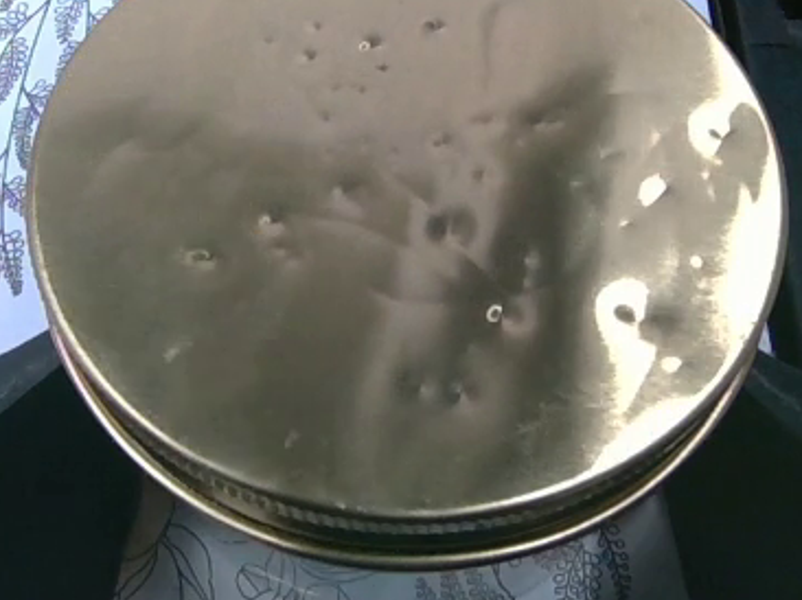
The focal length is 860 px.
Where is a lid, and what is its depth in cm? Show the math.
Position in the image: (404, 200)
Edges: (27, 207), (781, 257)
Apparent size = sqrt((781 - 27)^2 + (257 - 207)^2) = 756 px
Actual size ≈ 7.9 cm
Depth = focal length * actual size / apparent size = 860 * 7.9 / 756 = 9.0 cm
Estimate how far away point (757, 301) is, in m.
0.09
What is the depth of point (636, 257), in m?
0.09
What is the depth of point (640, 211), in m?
0.09
